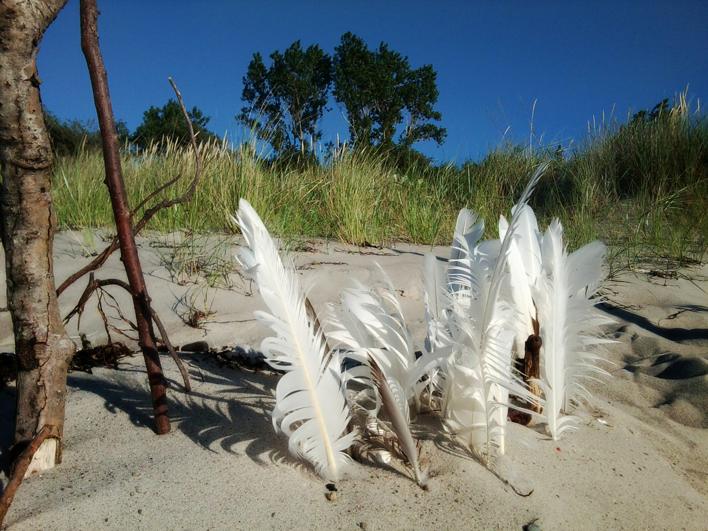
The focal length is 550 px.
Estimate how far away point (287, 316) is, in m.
0.529
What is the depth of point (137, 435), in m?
0.620
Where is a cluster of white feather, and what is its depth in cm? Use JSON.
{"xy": [449, 351], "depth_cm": 57.7}
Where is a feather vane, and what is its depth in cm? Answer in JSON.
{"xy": [297, 356], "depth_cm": 53.3}
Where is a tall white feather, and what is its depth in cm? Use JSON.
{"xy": [483, 343], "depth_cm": 56.8}
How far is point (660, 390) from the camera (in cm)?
80.8
